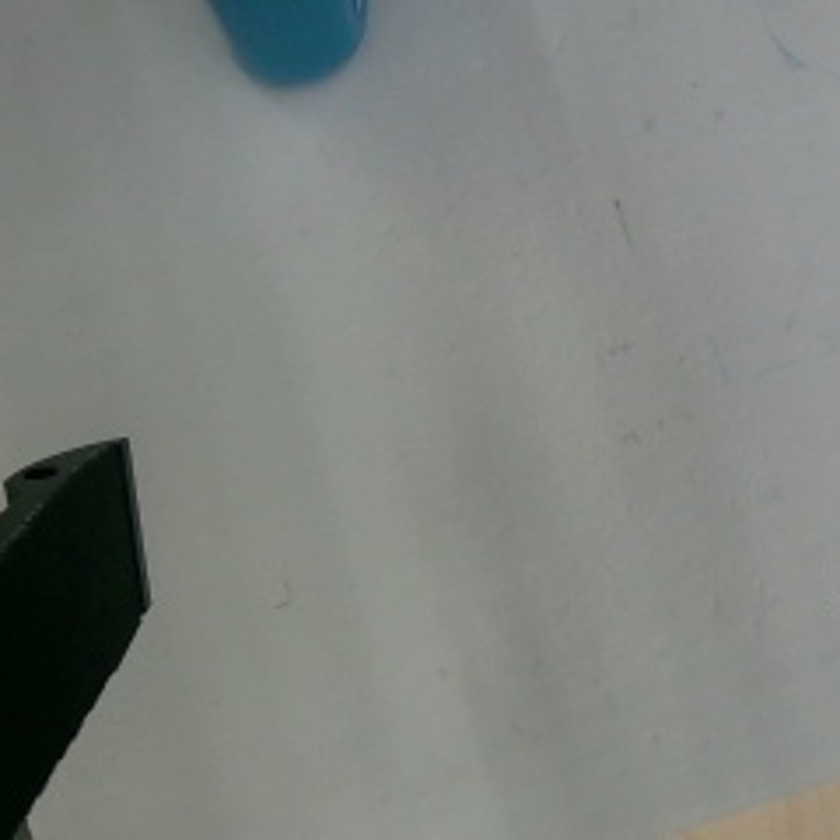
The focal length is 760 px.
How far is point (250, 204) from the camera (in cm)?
23.9
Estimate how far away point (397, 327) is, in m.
0.24
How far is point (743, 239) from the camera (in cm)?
23.2
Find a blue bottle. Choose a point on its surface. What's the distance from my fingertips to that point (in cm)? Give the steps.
Where the fingertips would meet: at (471, 477), depth ≈ 11.2 cm
Blue bottle: at (295, 36), depth ≈ 20.9 cm
Forward = object depth - fingertip depth = 20.9 - 11.2 = 9.7 cm
Right of the fingertips ≈ -4.1 cm
Down from the fingertips ≈ -11.5 cm
Distance = √(forward² + right² + down²) = √(9.7² + (-4.1)² + (-11.5)²) = 15.6 cm
